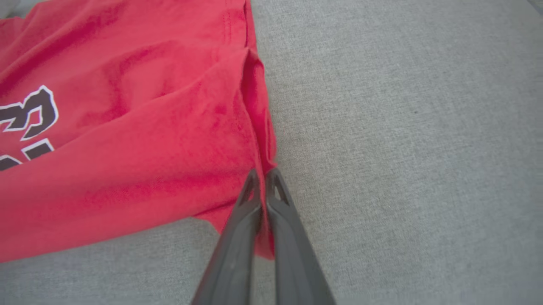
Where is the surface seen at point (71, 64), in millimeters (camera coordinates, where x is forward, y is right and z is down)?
(159, -163, -84)

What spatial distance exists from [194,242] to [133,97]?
114 millimetres

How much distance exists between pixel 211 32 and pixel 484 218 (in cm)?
23.0

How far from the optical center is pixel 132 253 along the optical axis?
0.428 ft

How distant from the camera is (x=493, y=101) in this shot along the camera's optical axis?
0.141 metres

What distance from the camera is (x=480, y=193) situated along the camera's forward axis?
128 mm

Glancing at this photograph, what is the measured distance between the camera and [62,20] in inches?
6.58

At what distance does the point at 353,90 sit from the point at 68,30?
236 mm

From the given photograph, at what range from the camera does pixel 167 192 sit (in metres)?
0.122

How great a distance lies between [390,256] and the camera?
0.123 meters

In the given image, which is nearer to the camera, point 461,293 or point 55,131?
point 461,293

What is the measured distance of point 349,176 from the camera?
0.436ft

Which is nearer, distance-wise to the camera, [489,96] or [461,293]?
[461,293]

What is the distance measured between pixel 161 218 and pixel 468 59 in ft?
0.813

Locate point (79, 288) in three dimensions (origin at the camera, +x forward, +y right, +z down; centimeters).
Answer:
(12.8, -12.7, 7.9)

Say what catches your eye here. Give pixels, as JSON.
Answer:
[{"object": "red hem", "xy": [259, 127]}]

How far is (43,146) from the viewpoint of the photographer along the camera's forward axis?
134 mm
